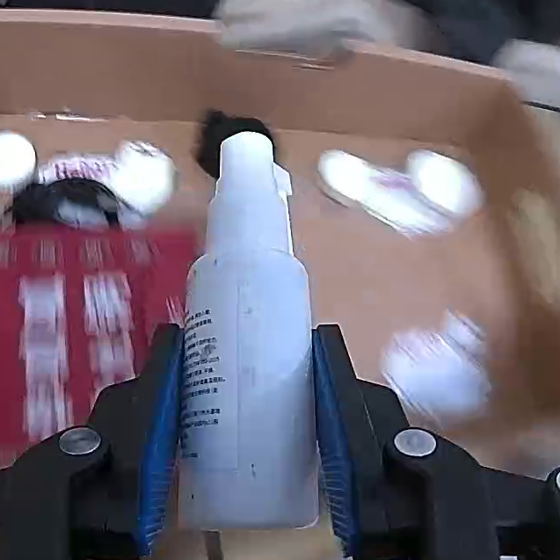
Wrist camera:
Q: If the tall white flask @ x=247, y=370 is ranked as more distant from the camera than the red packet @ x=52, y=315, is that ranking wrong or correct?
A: wrong
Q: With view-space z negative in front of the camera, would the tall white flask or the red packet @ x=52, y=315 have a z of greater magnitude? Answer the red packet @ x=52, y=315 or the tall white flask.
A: the red packet
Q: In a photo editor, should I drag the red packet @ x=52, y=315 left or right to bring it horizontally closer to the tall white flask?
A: right
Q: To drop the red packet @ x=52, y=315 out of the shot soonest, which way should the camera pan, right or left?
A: right
